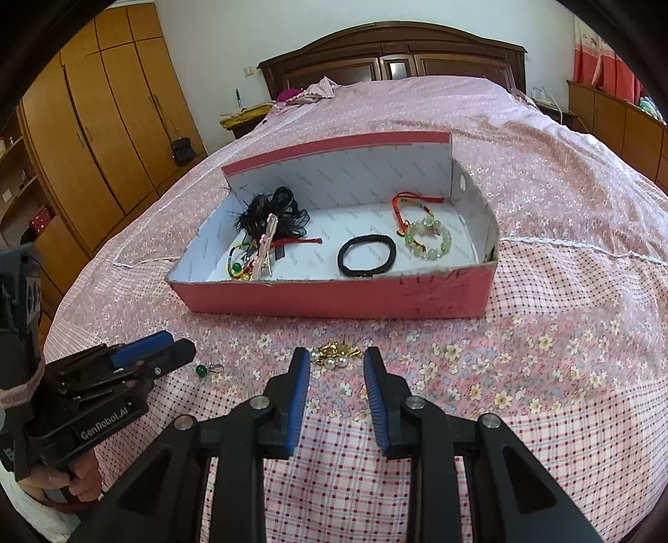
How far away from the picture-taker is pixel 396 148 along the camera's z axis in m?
0.23

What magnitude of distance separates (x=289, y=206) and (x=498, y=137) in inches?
19.56

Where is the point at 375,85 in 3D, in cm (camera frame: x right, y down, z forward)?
(24.9, -123.9, 117.7)

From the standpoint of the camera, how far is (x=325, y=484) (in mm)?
110

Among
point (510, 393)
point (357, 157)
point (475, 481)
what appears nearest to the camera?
point (475, 481)

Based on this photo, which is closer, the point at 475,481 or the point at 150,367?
the point at 475,481

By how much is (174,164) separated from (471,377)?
2.50m

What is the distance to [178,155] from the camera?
5.639 ft

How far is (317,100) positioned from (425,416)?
1612 millimetres

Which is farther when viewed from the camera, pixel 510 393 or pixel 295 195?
pixel 295 195

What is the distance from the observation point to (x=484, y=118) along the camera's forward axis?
50.7 centimetres

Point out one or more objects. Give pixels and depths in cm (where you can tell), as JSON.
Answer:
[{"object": "red box", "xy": [334, 299], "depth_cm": 16.8}, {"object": "black hair tie", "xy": [366, 255]}]

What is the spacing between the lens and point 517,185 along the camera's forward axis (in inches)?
10.13

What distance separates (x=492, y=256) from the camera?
5.27 inches

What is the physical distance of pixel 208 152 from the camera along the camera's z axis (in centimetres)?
213.8

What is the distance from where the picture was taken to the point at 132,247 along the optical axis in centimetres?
40.4

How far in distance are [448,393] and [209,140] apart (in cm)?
278.8

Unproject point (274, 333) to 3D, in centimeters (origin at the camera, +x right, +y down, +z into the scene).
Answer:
(-4.7, 3.4, 19.4)
